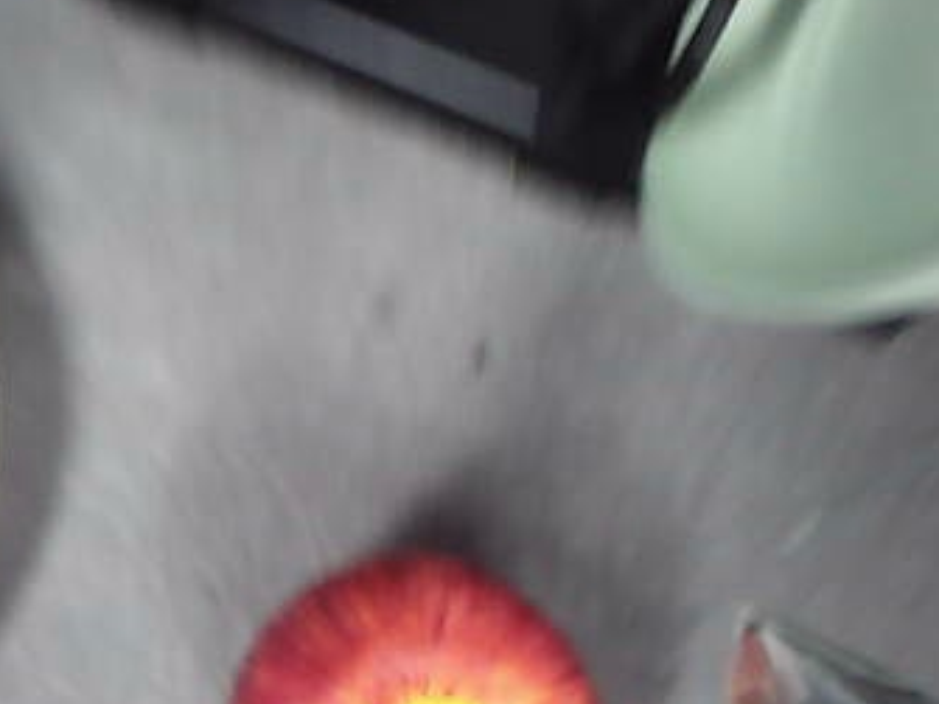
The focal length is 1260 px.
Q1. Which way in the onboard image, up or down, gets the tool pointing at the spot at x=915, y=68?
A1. Up

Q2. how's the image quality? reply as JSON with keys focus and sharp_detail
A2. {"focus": "blurry", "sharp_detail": false}

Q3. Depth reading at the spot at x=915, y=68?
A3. 22.7 centimetres

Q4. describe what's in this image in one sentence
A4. A blurry close view of a grey surface with a round red and yellow fruit-like object at the bottom, a smooth pale green item at upper right, a black object along the top, and part of a shiny wrapper-like thing at lower right.

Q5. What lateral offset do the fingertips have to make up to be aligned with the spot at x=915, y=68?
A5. 10.9 centimetres right

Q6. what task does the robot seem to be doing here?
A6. It's probably reaching for or moving items on a grey surface, but the exact task isn't clear from this one frame.

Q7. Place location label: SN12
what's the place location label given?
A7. It's SN12

